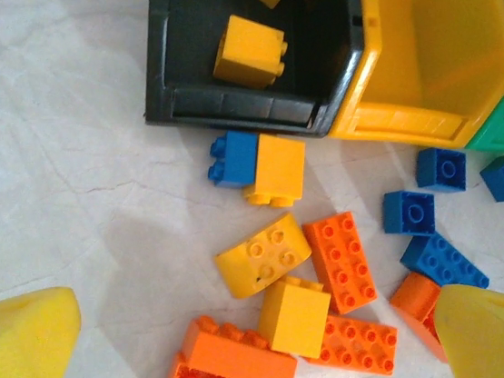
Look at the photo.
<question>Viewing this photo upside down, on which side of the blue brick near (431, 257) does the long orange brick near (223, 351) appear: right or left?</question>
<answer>Right</answer>
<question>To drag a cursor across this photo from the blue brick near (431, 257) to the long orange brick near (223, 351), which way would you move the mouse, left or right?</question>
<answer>Left</answer>
